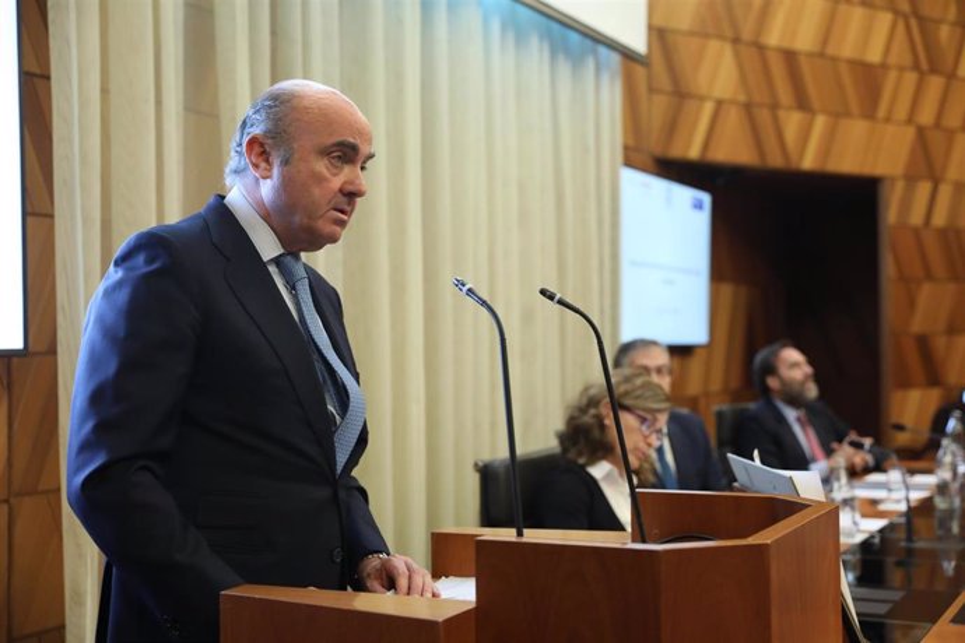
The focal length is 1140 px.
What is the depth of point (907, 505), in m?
3.45
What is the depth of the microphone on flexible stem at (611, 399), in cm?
157.4
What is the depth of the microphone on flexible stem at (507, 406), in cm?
155.7
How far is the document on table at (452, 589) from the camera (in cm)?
179.9
